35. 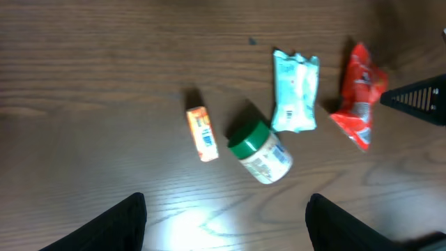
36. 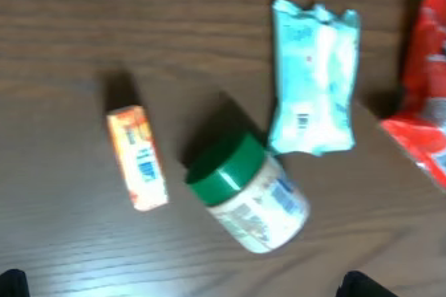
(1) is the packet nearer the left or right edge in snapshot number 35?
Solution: right
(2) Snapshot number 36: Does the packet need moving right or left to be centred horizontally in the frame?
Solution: left
